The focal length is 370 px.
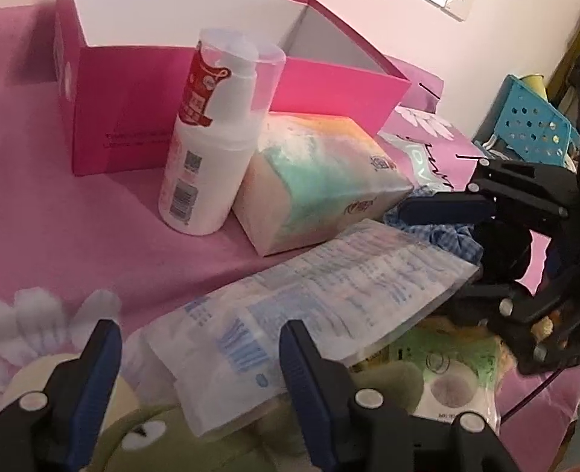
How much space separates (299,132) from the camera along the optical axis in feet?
0.767

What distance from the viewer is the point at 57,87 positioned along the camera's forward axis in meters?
0.264

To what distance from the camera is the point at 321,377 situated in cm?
9.2

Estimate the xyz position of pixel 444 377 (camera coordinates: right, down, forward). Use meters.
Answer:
(0.082, 0.069, 0.169)

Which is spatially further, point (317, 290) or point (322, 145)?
point (322, 145)

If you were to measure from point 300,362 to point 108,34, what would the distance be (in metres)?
0.344

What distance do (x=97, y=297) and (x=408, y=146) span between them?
1.227 feet

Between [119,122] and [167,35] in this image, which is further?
[167,35]

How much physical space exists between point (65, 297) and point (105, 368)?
7.7cm

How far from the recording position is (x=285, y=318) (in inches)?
5.62

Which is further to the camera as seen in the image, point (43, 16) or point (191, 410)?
point (43, 16)

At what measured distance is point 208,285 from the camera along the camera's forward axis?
0.197 meters

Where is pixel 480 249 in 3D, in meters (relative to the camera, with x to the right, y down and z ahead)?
(0.136, 0.009, 0.238)

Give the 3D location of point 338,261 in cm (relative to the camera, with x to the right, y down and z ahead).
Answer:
(2.4, 1.2, 18.0)

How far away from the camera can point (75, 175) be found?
0.685 ft

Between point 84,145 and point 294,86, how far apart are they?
0.145 m

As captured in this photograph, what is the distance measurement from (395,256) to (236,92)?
108 millimetres

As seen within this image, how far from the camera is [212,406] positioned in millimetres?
109

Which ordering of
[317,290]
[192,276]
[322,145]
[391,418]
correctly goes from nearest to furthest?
[391,418] → [317,290] → [192,276] → [322,145]

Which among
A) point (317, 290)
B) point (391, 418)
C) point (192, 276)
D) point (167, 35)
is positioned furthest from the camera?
point (167, 35)

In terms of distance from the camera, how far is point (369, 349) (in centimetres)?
13.4

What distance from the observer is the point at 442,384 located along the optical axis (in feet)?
0.542

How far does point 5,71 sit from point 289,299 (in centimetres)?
32.9
